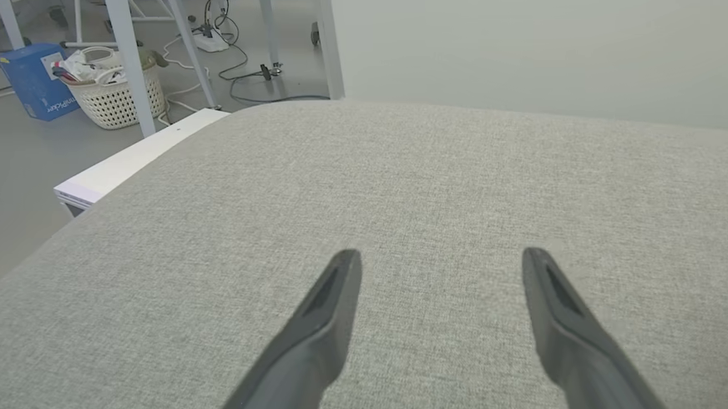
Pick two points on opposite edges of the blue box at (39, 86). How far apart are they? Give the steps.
Real span ≈ 21.7 cm
Endpoints: (27, 46), (49, 119)
Apparent span = sqrt((49 - 27)^2 + (119 - 46)^2) = 76 px
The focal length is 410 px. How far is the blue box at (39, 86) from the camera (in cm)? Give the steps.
Depth = focal length * real span / apparent span = 410 * 21.7 / 76 = 117.1 cm
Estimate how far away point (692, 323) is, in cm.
18.7
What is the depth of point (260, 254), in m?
0.23
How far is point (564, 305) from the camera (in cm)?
8.2
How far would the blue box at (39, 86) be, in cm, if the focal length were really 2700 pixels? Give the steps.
Depth = focal length * real span / apparent span = 2700 * 21.7 / 76 = 770.9 cm
